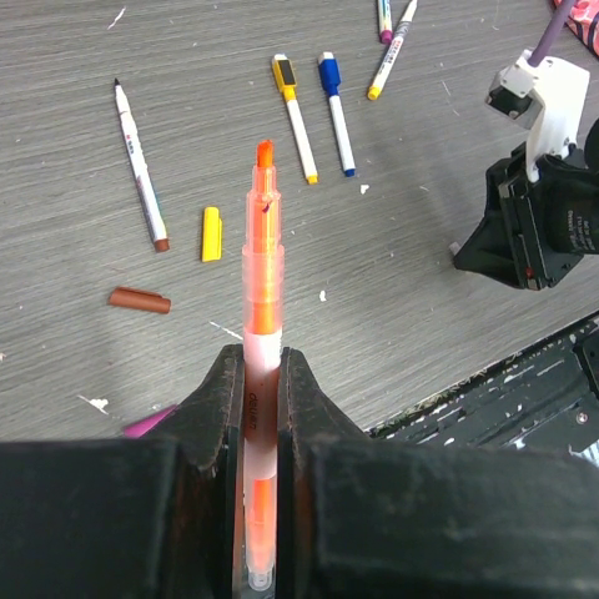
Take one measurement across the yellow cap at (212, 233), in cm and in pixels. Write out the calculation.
True size ≈ 4.0 cm
Endpoints: (212, 207), (212, 260)
Size in pixels = 260 − 207 = 53 px
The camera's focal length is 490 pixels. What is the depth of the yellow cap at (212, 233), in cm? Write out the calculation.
Distance from the camera = focal length × true size / size in pixels = 490 × 4.0 / 53 = 37.0 cm
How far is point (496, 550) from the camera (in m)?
0.030
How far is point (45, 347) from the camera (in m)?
0.325
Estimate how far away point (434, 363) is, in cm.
42.9
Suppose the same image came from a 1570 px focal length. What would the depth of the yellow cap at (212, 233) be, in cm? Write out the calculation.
Distance from the camera = focal length × true size / size in pixels = 1570 × 4.0 / 53 = 118.5 cm
